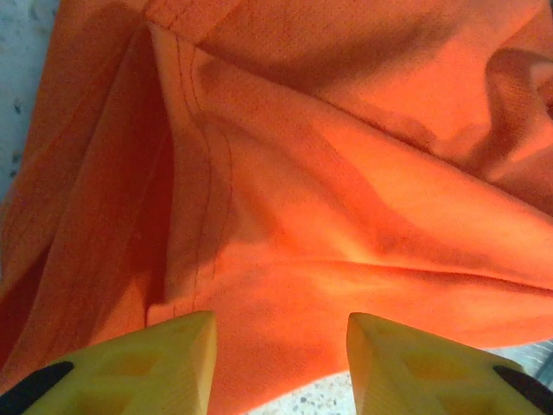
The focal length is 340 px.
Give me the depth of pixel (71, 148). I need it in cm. Roughly 9.2 centimeters
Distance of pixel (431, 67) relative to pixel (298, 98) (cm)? Roughly 5.6 centimeters
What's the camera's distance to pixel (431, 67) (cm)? Roughly 12.7 centimeters
